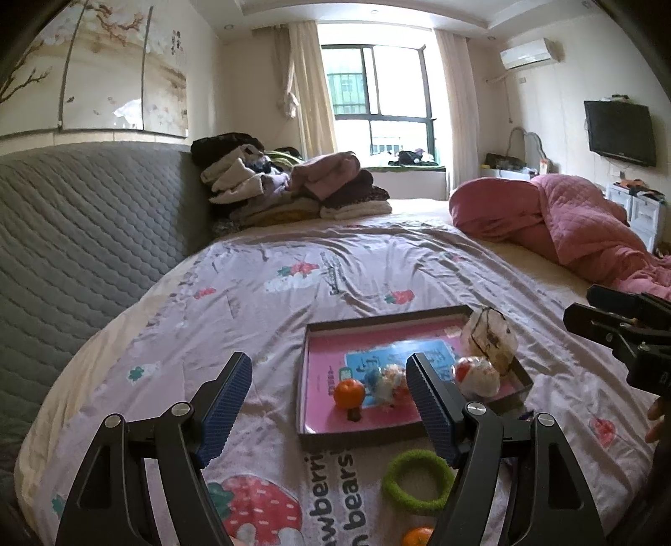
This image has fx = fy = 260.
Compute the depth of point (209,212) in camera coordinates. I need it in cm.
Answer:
123.8 centimeters
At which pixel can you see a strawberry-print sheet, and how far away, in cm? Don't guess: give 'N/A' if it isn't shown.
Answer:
(294,273), 68.2 centimeters
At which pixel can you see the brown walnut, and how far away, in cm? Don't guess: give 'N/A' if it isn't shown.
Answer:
N/A
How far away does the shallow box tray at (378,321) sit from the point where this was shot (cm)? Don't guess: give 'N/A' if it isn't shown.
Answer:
44.5 centimeters
